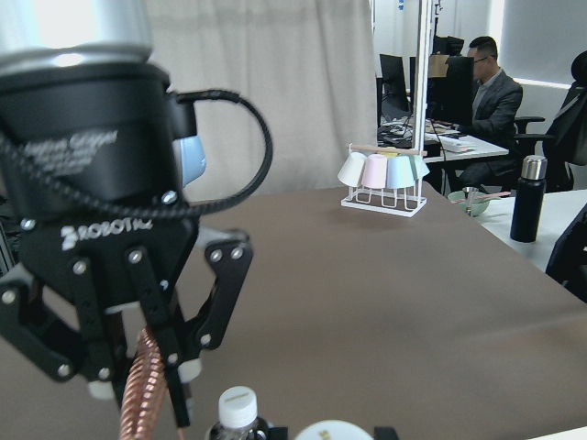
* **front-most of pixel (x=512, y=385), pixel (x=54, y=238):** pixel (x=54, y=238)
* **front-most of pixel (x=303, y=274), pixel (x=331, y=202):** pixel (x=303, y=274)
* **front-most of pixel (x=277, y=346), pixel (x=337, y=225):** pixel (x=277, y=346)
